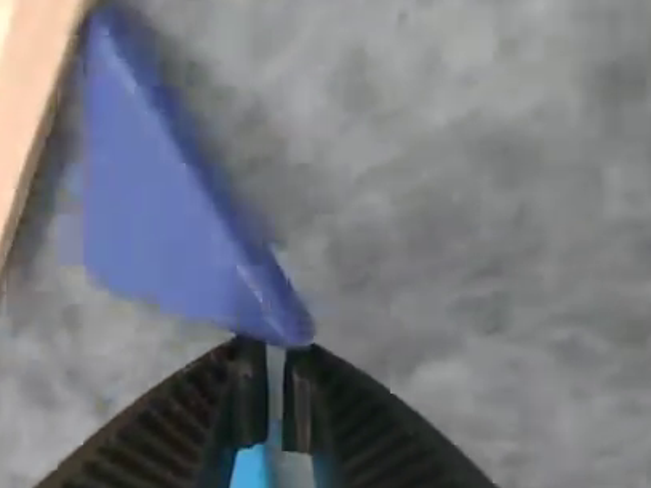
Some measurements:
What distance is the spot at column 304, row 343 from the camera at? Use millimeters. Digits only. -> 126
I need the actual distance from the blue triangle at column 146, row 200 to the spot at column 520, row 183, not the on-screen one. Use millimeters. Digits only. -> 72
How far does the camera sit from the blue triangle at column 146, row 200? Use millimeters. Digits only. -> 128
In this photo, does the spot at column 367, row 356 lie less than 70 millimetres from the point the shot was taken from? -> No
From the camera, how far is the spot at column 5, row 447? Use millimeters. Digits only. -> 155
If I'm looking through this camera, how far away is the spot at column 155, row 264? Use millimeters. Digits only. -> 132
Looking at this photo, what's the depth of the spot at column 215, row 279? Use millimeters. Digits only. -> 127
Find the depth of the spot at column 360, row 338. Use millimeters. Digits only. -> 152
